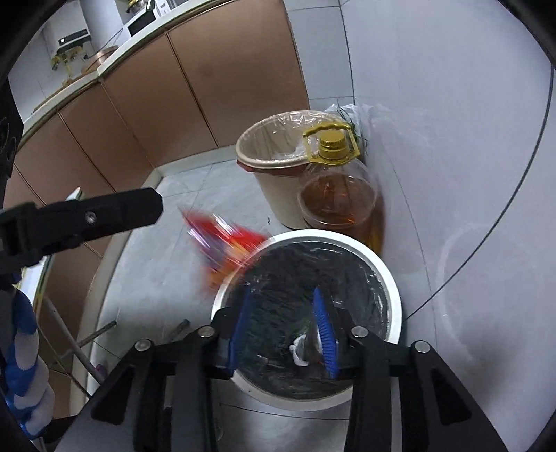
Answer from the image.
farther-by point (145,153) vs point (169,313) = 36.0 centimeters
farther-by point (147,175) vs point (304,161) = 57.7 centimeters
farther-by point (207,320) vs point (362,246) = 27.1 centimeters
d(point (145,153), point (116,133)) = 23.0 centimeters
